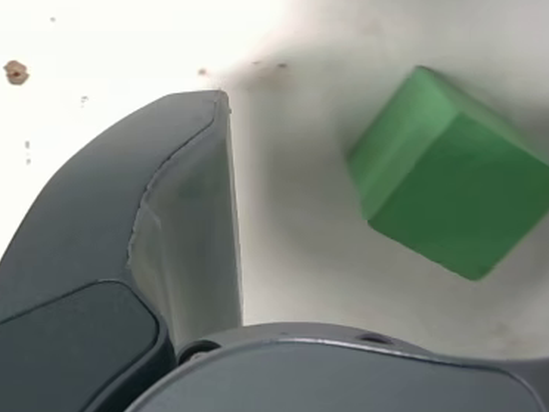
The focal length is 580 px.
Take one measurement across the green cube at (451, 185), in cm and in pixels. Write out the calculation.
Physical span ≈ 5.4 cm
Edge pixels: (372, 121), (520, 241)
Span in pixels = √((520 − 372)² + (241 − 121)²) = 191 px
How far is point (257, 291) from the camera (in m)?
0.216
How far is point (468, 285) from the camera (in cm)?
21.2
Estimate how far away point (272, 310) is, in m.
0.220
